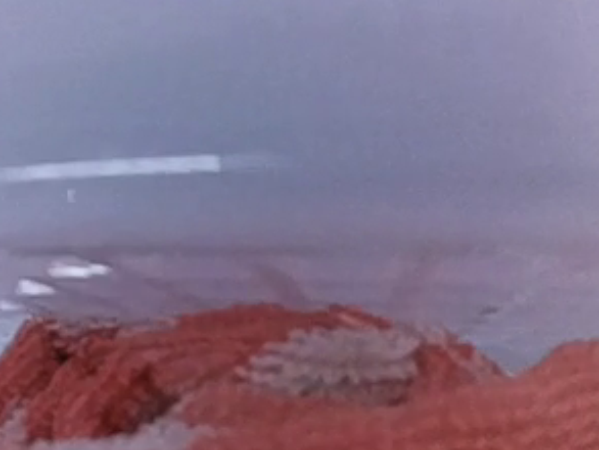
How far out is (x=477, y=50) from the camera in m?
0.13

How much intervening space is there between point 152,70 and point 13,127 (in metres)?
0.03

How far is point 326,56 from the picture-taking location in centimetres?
13.1

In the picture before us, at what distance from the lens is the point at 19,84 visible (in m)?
0.14

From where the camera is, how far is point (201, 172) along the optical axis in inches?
5.22

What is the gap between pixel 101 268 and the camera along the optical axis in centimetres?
13.1

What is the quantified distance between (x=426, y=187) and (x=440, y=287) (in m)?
0.02

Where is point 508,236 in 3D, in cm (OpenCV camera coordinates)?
(4.0, 0.2, 12.9)

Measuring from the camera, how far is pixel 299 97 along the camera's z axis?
131 millimetres

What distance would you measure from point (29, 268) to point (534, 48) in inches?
4.27

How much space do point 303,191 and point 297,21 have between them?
0.109ft

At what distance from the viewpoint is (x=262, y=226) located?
0.426 ft

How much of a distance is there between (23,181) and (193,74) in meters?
0.04

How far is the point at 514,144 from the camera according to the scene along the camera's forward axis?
129 mm

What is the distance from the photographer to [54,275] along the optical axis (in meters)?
0.13

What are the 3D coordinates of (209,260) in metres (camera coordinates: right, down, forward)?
(-0.017, 0.007, 0.130)

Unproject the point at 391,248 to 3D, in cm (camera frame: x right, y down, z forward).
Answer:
(1.7, 0.4, 12.9)
